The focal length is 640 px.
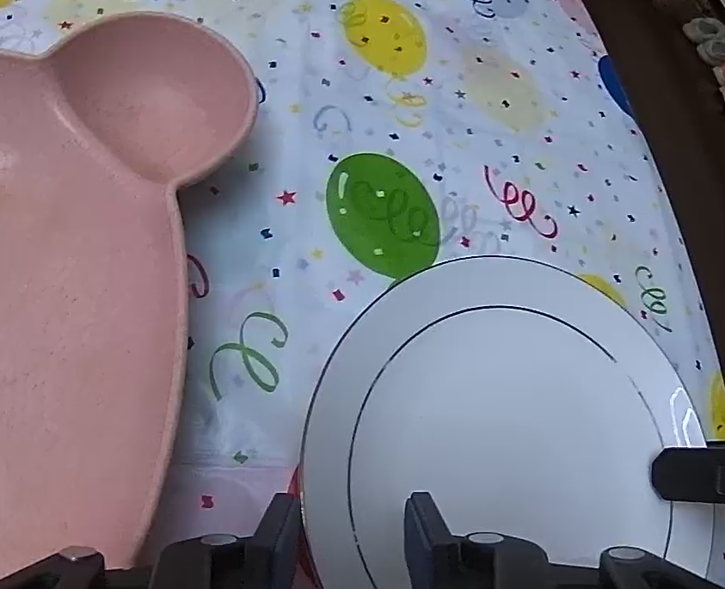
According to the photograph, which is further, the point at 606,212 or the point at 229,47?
the point at 606,212

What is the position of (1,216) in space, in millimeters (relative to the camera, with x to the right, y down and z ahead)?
(-110, -26, 175)

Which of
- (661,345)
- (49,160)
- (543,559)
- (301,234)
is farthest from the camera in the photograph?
(661,345)

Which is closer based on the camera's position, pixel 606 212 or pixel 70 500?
pixel 70 500

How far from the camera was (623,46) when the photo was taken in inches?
68.09

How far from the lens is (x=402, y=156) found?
239 mm

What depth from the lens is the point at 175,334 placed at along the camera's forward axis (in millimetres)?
153

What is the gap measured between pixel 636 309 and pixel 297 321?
5.59 inches

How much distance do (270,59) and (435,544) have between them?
7.71 inches

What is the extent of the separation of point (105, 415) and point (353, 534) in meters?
0.07

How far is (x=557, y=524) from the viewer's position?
0.644 feet

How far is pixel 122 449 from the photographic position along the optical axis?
0.15 metres

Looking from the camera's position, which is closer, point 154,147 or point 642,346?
point 154,147

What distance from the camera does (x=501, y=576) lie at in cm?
8.6

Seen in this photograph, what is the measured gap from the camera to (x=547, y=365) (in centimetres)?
21.9

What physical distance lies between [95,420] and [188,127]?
0.303 ft

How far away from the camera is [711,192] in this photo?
1.57 meters

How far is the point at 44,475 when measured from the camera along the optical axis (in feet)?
0.50

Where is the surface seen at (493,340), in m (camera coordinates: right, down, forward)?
(0.044, 0.015, 0.215)

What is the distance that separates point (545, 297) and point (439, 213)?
0.05 m

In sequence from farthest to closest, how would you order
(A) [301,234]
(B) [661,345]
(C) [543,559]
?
(B) [661,345], (A) [301,234], (C) [543,559]

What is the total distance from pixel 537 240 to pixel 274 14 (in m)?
0.14

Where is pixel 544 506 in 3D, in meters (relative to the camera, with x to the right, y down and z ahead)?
(0.060, 0.068, 0.198)
